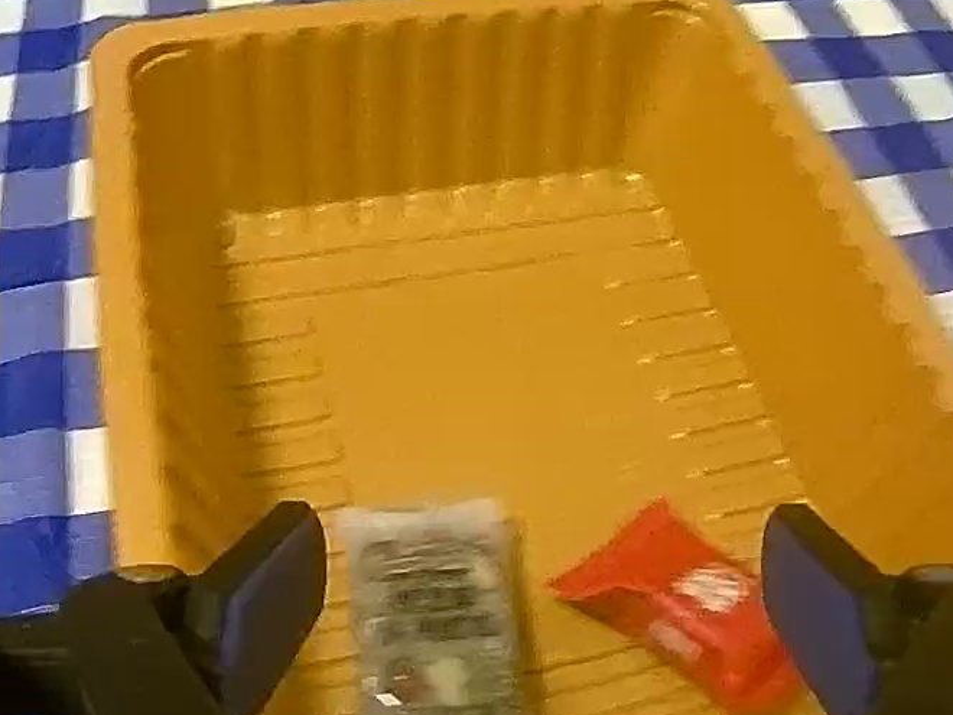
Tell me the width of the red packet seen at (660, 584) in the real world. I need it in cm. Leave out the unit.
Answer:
3.0
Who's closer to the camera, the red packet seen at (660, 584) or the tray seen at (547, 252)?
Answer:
red packet
